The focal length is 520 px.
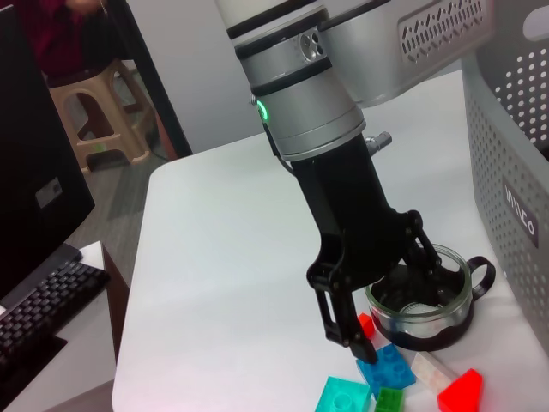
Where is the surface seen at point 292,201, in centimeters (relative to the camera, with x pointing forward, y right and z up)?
(58.2, 1.5, 0.9)

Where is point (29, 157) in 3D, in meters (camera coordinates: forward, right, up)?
(0.789, -0.376, 0.078)

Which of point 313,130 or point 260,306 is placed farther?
point 260,306

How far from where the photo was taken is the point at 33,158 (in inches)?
31.43

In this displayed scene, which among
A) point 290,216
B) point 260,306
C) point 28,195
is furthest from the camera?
point 28,195

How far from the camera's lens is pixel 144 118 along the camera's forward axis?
2722 mm

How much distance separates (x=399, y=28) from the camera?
26.0cm

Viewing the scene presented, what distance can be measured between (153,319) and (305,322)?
0.153m

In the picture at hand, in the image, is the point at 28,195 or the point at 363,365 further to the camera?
the point at 28,195

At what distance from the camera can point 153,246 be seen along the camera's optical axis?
588 millimetres

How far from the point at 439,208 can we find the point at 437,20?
0.260m

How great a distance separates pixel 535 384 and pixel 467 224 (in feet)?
0.551

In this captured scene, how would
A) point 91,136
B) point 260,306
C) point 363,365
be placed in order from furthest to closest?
point 91,136 → point 260,306 → point 363,365

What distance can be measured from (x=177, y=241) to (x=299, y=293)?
0.181 metres

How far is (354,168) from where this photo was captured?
305 mm

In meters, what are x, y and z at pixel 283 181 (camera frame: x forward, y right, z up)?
(0.621, 0.004, 0.034)

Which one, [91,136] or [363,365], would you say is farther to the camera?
[91,136]

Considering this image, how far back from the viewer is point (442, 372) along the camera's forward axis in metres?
0.355

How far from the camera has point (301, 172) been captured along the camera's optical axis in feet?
1.019

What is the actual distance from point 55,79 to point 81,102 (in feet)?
0.743

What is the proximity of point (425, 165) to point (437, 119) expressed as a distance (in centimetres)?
9.6

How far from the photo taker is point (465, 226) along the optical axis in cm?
47.2

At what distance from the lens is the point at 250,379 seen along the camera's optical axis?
40.5cm
